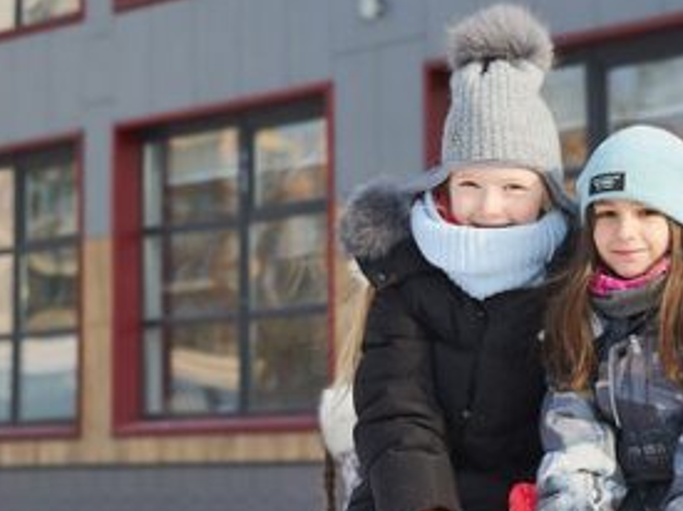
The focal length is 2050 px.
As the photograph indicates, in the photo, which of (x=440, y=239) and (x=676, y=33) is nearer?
(x=440, y=239)

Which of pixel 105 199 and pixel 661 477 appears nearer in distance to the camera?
pixel 661 477

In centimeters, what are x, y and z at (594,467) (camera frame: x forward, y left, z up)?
(444, -55, -46)

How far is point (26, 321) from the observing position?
1598cm

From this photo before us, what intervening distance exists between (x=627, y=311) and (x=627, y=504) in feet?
1.45

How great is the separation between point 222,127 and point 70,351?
2.22m

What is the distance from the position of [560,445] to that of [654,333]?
12.6 inches

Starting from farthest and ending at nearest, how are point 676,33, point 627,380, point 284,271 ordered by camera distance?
point 284,271, point 676,33, point 627,380

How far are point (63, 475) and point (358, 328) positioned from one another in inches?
405

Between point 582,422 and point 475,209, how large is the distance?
616 millimetres

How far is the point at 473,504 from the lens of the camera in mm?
4868

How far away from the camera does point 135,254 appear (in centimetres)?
1506

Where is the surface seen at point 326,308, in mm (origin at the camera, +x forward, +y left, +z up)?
(13702, 98, -354)

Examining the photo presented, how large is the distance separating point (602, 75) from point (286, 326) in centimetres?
314

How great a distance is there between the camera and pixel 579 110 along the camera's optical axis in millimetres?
12276

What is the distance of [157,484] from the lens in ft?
47.5

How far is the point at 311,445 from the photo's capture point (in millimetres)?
13327

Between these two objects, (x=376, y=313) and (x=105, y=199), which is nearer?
(x=376, y=313)

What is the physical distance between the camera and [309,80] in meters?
13.7

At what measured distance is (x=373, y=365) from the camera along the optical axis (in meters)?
4.88

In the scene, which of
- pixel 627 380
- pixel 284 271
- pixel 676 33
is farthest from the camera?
pixel 284 271

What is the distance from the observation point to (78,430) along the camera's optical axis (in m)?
15.1

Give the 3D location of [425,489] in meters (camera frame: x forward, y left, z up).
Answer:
(4.60, -0.19, -0.52)
